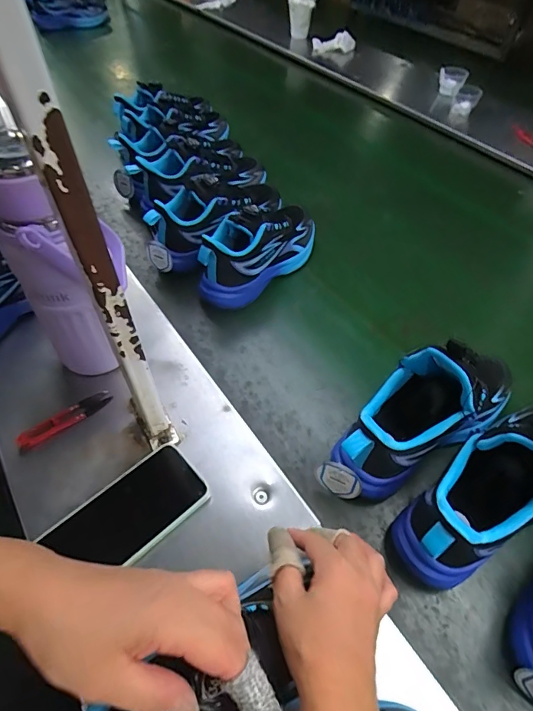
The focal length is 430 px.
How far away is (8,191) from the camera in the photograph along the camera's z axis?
13.23 inches

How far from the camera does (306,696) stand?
0.785 feet

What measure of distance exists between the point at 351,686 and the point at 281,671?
0.053m

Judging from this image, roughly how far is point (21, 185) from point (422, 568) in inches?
18.22

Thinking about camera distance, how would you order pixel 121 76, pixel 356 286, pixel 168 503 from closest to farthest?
pixel 168 503 < pixel 356 286 < pixel 121 76

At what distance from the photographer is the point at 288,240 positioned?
636mm

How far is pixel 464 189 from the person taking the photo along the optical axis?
0.864m

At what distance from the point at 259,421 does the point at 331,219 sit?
41.8 centimetres

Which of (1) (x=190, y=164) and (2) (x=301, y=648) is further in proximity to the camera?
(1) (x=190, y=164)

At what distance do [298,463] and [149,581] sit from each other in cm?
25.8

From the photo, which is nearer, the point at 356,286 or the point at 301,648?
the point at 301,648

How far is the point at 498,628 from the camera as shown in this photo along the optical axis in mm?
382

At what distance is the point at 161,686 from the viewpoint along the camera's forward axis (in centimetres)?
22.5

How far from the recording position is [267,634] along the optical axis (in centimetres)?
29.3

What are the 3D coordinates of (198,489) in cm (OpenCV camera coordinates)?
(-6.7, 13.3, 42.0)

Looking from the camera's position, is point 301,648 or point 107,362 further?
point 107,362

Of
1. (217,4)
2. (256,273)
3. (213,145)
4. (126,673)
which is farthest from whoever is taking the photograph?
(217,4)

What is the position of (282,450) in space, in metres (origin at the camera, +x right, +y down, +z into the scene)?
(0.019, 0.107, 0.484)

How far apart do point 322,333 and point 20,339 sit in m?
0.404

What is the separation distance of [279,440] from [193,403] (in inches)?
4.31

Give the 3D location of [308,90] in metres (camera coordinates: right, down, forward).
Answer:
(0.128, -0.812, 1.304)

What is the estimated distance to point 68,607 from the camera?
216mm

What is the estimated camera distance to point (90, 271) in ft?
0.922
